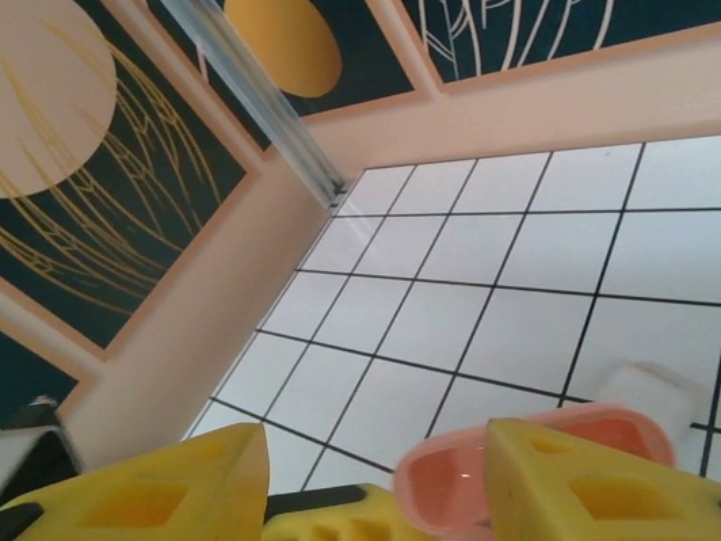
Input: Along the gripper's axis, how far is the pink lid near x=473, y=476 ahead of the jaws?
Output: 1.9 cm
Input: find the forward offset of the white block near x=649, y=395 from the fingertips along the approach axis
Output: 21.8 cm
Input: In the wrist camera, up or down from the end effector centerline, how far is the pink lid near x=473, y=476?
Output: down by 2.9 cm
